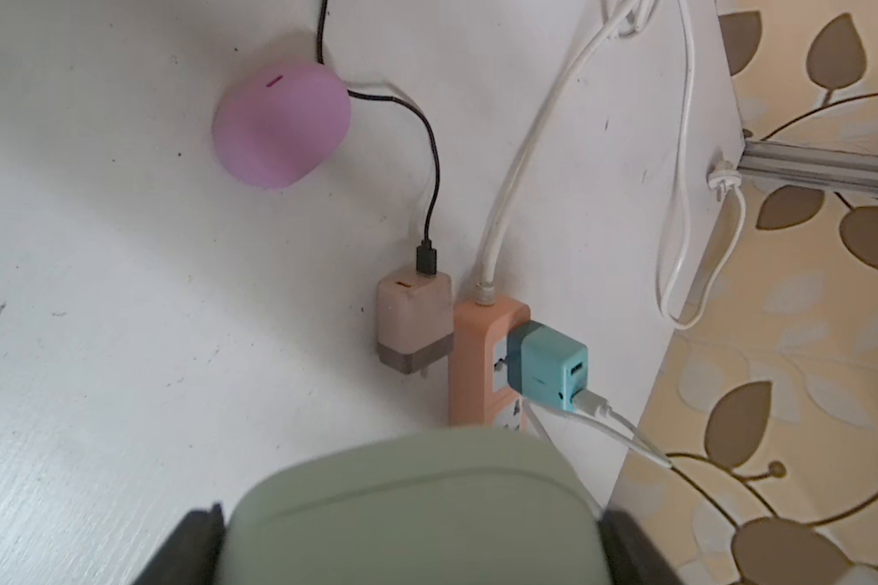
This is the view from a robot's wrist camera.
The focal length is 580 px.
Using the pink pod as the baseline, is the teal charger @ 547,368 farther from the camera or closer to it?
Answer: farther
So to get the orange power strip to the pale green headset case @ 408,532, are we moving it closer to the camera or farther from the camera?
Answer: closer
Seen in the photo, is the pink pod positioned left or right of the teal charger @ 547,368?
Answer: left
